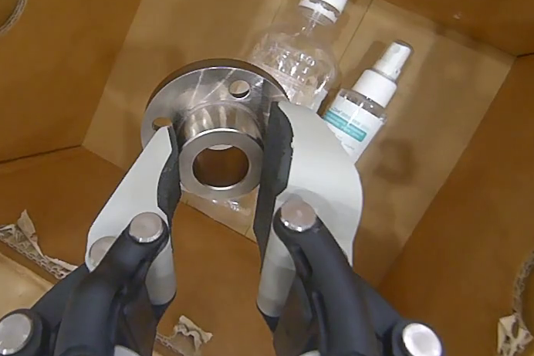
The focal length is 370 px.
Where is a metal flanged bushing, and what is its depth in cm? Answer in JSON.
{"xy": [217, 103], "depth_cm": 13.0}
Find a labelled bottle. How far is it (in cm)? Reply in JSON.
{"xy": [292, 49], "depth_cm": 25.1}
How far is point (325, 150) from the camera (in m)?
0.102
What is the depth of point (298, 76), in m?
0.249
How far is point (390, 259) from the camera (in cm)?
29.4
